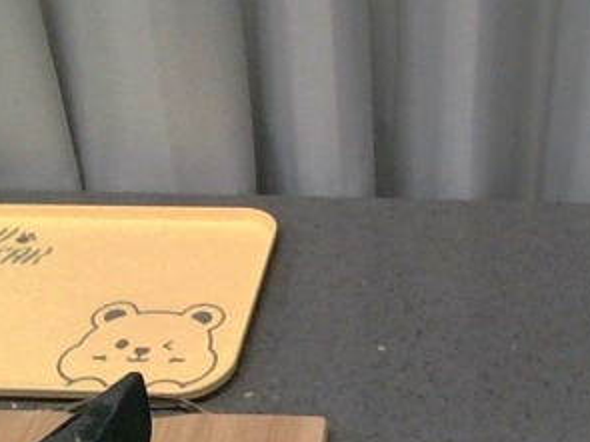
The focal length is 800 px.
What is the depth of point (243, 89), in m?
0.704
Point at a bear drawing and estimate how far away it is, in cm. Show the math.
Pixel: (161, 345)
Edge pixels: (75, 345), (213, 348)
Size in the image = sqrt((213 - 75)**2 + (348 - 345)**2) = 138 px
Real size ~ 9.7 cm
Distance = focal length * real size / size in the image = 800 * 9.7 / 138 = 56.2 cm
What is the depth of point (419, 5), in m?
0.672
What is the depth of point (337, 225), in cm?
70.0
